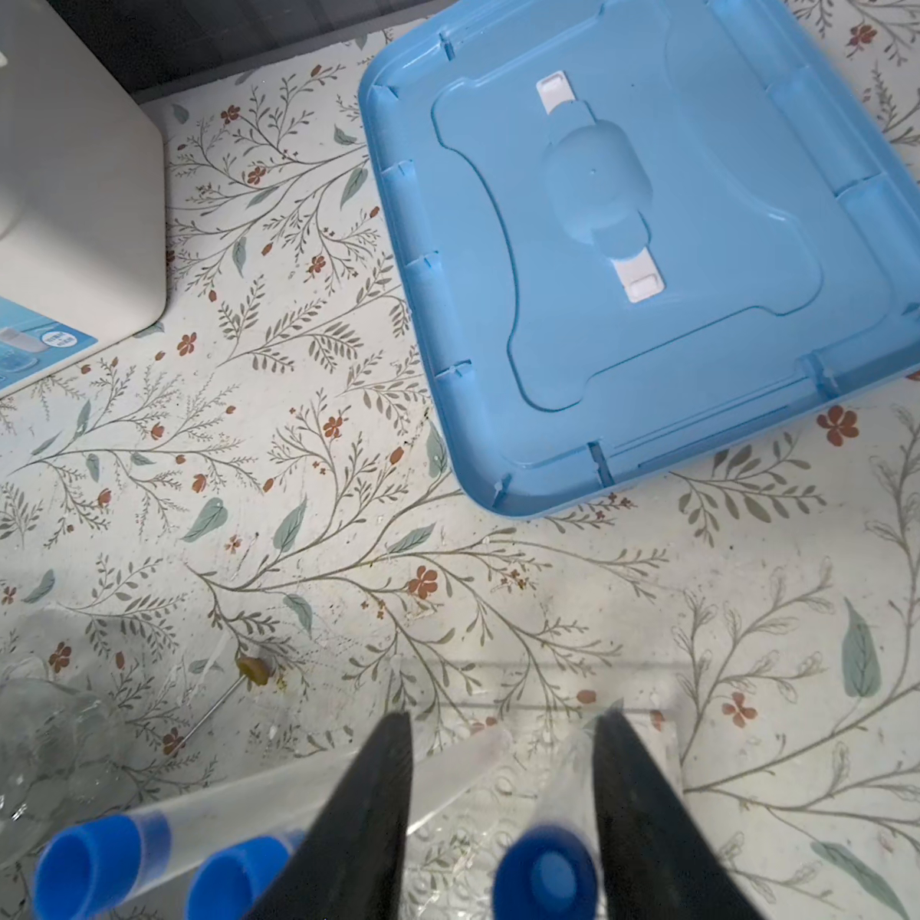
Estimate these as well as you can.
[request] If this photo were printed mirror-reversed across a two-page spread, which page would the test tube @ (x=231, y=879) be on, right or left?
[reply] right
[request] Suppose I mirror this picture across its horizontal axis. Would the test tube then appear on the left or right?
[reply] left
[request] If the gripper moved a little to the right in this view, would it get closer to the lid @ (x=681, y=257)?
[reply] yes
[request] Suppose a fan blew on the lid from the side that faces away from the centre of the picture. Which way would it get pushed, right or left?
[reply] left
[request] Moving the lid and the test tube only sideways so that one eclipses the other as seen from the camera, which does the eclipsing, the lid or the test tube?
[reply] the test tube
